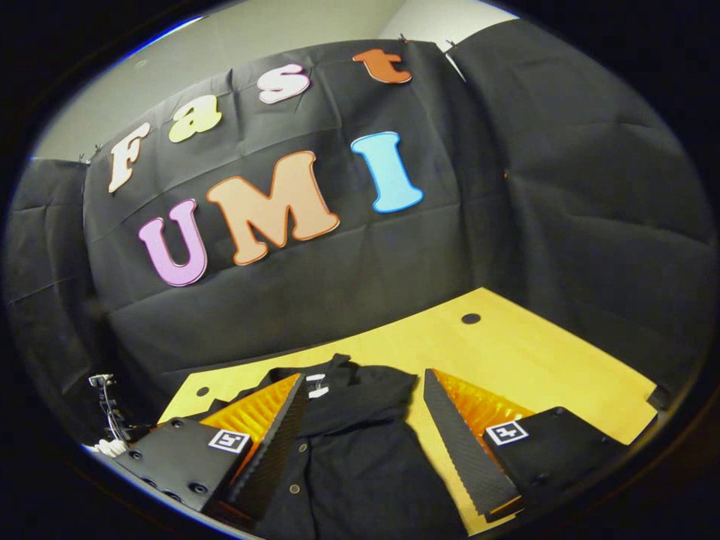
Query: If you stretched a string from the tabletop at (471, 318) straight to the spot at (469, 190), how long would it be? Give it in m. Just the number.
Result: 0.476
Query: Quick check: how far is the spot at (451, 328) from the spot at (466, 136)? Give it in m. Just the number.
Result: 0.732
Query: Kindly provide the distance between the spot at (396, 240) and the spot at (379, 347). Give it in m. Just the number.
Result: 0.365
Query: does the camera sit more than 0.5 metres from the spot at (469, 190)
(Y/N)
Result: Y
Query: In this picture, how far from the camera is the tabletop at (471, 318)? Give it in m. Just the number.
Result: 0.599
